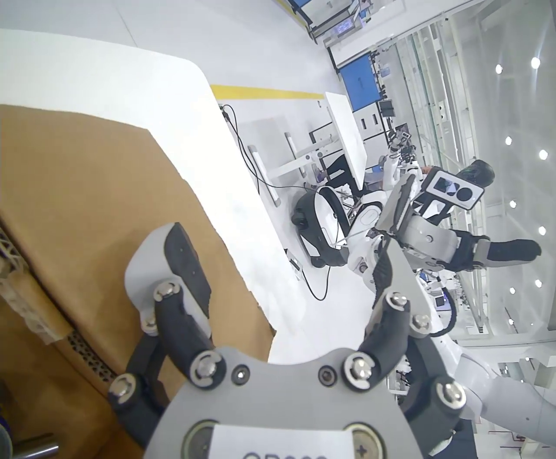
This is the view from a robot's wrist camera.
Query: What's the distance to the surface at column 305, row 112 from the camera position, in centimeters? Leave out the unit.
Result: 277
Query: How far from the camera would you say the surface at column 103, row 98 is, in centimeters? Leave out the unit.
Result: 24
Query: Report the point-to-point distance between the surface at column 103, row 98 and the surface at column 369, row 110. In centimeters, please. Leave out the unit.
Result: 279
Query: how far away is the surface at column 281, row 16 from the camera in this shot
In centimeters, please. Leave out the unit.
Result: 278
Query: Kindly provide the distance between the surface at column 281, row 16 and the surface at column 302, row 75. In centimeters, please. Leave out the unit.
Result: 87
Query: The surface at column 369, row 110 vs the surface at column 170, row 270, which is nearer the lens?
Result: surface at column 170, row 270
